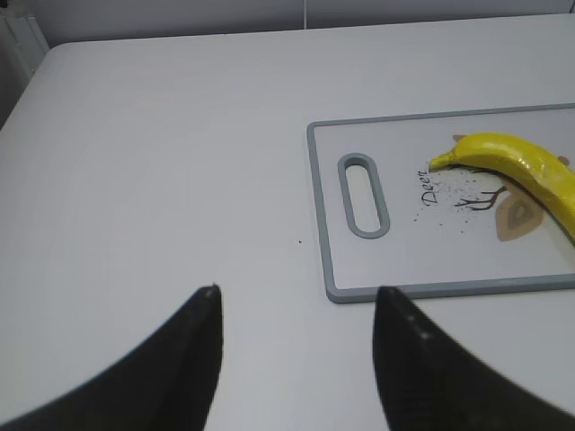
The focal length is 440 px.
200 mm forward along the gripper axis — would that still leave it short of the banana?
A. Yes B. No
A
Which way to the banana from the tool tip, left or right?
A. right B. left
A
